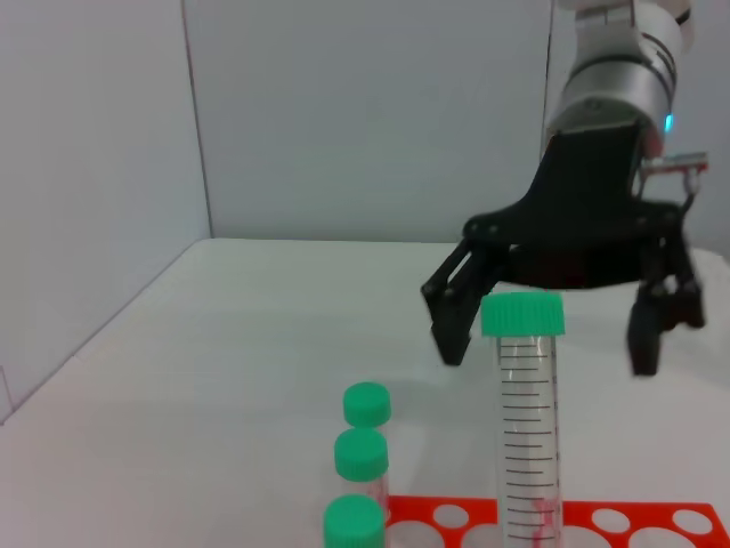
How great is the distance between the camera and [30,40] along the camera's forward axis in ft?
1.67

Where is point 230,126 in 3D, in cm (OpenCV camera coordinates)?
(-14.6, -17.6, 80.9)

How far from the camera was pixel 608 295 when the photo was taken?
0.67 metres

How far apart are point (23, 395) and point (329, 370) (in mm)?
228

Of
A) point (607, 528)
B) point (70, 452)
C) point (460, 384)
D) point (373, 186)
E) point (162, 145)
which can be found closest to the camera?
point (607, 528)

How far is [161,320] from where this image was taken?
64.0 cm

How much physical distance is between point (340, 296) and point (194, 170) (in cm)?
25.9

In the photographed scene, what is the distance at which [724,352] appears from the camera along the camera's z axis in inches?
22.24

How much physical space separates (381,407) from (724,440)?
11.27 inches

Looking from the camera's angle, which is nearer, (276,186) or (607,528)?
(607,528)

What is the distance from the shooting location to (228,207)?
2.791 feet

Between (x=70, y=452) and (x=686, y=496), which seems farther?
(x=70, y=452)

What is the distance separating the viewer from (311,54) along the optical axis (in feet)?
2.51

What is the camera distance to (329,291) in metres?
0.69

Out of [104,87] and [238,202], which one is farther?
[238,202]

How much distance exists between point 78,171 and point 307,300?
0.762 ft

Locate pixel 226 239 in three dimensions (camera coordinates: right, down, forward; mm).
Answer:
(-157, -46, 836)

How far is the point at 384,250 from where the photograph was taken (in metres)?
0.79

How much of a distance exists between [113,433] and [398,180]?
1.474 feet

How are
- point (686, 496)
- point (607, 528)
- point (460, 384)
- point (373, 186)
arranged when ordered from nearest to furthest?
point (607, 528) → point (686, 496) → point (460, 384) → point (373, 186)

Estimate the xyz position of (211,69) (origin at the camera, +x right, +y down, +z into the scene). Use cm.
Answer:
(-16.4, -23.4, 78.6)

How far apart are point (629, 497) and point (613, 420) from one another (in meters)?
0.08

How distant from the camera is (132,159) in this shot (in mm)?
667
